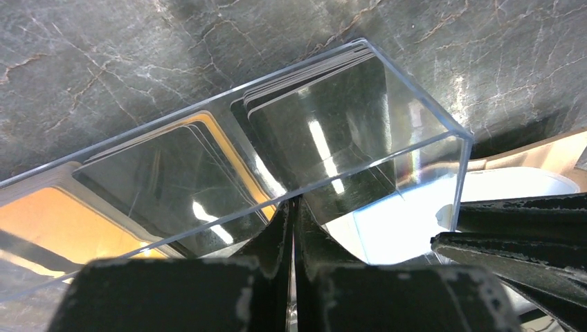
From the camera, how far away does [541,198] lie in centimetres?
9.2

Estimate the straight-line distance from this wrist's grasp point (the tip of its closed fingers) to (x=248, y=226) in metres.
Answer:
0.04

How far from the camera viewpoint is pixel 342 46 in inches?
4.59

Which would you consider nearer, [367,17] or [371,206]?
[367,17]

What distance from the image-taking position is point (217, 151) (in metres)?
0.12

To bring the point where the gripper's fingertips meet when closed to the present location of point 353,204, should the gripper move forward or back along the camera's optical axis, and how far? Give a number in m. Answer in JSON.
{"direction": "forward", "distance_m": 0.039}

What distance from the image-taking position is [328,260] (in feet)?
0.25

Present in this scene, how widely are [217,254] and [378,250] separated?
125 millimetres

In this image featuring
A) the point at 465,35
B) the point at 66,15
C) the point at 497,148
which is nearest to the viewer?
the point at 66,15

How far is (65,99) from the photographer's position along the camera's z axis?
11.0cm

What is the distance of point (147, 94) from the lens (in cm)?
11.5

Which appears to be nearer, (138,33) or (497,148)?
(138,33)

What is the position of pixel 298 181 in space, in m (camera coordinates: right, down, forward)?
(0.000, 0.006, 0.127)

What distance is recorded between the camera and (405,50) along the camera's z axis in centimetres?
12.4

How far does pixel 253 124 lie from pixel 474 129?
126 mm

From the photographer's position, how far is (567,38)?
5.33 inches

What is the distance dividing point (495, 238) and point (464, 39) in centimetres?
8.3

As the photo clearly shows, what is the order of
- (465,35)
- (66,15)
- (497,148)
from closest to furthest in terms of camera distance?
(66,15) < (465,35) < (497,148)

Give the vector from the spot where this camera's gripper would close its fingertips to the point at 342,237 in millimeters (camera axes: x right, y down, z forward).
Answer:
(34, 32, 64)

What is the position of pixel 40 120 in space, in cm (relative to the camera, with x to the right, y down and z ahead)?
(-9.9, -1.8, 11.3)

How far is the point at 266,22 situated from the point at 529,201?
10.5 cm

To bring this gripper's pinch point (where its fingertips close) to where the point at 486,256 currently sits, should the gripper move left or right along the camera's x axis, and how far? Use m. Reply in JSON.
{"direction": "right", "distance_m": 0.063}

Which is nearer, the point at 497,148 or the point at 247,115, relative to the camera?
the point at 247,115

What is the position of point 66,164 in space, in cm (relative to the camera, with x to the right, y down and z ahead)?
(-9.9, -0.1, 12.7)

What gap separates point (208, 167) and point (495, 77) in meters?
0.14

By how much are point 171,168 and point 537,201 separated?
0.437 feet

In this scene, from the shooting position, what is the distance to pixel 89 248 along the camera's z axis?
143 mm
